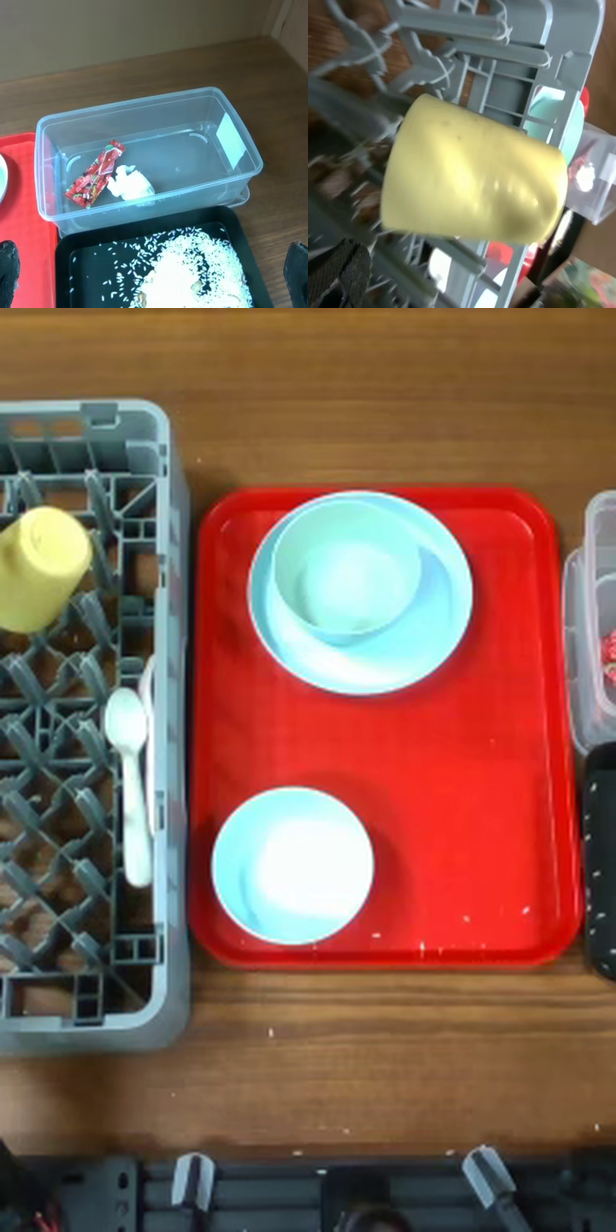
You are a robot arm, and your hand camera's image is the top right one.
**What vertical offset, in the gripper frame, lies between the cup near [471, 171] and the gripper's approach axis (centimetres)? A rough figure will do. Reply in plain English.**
Estimate: 1cm up.

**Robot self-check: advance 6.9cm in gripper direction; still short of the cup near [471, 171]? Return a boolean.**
false

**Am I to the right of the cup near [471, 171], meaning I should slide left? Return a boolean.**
true

